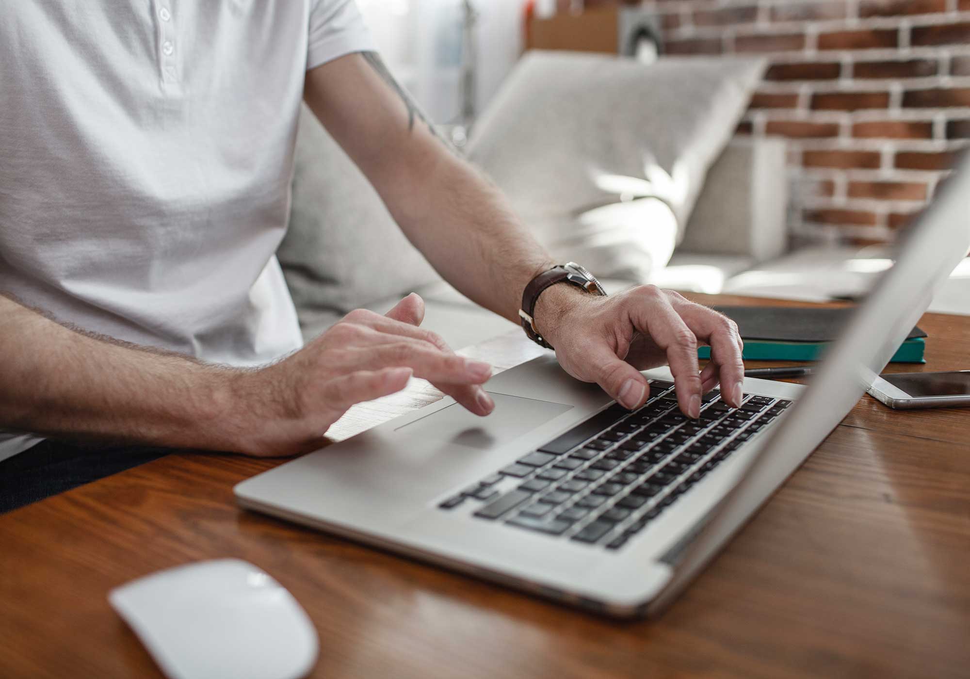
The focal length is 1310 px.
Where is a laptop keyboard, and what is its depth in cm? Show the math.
Location: (619, 467)
Opposite edges: (444, 508), (790, 403)
Size in the image = √((790 - 444)² + (508 - 403)²) = 362 px
Physical size ≈ 21.5 cm
Depth = focal length × physical size / size in the image = 1310 × 21.5 / 362 = 77.8 cm
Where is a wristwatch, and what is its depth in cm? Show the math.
Location: (551, 279)
Opposite edges: (522, 321), (584, 266)
Size in the image = √((584 - 522)² + (321 - 266)²) = 83 px
Physical size ≈ 6.8 cm
Depth = focal length × physical size / size in the image = 1310 × 6.8 / 83 = 107.3 cm
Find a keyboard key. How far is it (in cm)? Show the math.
Location: (584, 430)
Opposite edges: (545, 452), (625, 408)
Size in the image = √((625 - 545)² + (452 - 408)²) = 91 px
Physical size ≈ 5.9 cm
Depth = focal length × physical size / size in the image = 1310 × 5.9 / 91 = 84.9 cm
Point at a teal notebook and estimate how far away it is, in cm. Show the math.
Location: (812, 351)
Opposite edges: (697, 351), (922, 351)
Size in the image = 922 - 697 = 225 px
Physical size ≈ 17.8 cm
Depth = focal length × physical size / size in the image = 1310 × 17.8 / 225 = 103.6 cm
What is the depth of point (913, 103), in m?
2.465
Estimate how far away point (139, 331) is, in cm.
115.7
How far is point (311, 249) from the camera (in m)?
1.624
